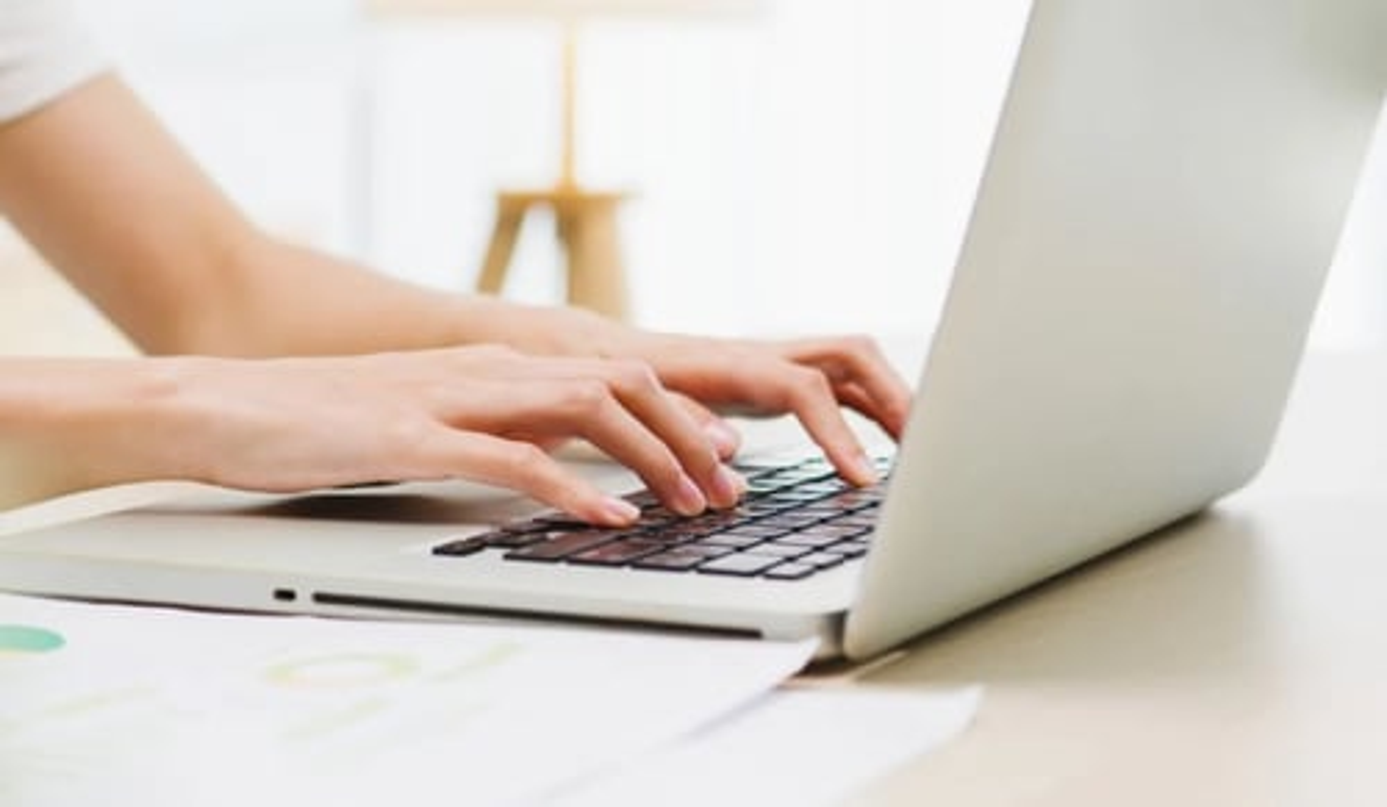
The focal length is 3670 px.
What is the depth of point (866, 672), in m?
1.048
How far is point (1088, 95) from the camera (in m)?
1.018
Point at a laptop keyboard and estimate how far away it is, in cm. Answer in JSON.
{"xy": [711, 542], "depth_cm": 113.9}
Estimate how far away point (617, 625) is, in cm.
107.0
